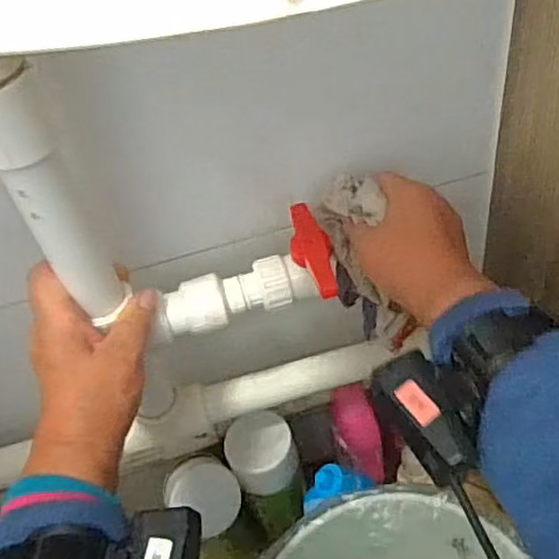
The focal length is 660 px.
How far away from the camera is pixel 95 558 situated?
359 millimetres

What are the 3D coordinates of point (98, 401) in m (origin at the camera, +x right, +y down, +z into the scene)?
(-0.104, 0.070, 0.405)

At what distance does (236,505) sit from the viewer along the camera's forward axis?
61.5cm

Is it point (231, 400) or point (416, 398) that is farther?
point (231, 400)

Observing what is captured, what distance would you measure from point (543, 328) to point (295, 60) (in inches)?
9.89

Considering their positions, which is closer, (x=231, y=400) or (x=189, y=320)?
(x=189, y=320)

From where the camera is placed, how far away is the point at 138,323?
1.449 feet

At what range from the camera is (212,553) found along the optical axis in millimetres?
810

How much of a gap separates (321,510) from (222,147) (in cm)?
30.9

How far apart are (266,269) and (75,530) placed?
208 millimetres

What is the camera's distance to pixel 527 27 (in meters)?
0.42

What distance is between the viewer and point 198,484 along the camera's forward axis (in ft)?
1.98

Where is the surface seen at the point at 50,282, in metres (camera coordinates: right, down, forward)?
(-0.141, 0.000, 0.430)

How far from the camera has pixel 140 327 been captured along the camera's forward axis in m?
0.44

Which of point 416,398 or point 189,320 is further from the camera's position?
point 189,320

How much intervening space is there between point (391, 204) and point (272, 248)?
128 mm

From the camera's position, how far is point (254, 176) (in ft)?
1.65

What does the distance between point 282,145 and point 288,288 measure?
0.11 meters

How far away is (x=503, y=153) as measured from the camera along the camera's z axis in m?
0.51

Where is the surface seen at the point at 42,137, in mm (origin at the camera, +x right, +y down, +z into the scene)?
(-121, -75, 351)

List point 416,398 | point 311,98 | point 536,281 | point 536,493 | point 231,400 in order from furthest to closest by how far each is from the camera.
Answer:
point 231,400 → point 536,281 → point 311,98 → point 416,398 → point 536,493

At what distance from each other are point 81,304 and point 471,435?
25.7cm

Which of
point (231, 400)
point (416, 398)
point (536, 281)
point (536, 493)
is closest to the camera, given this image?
point (536, 493)
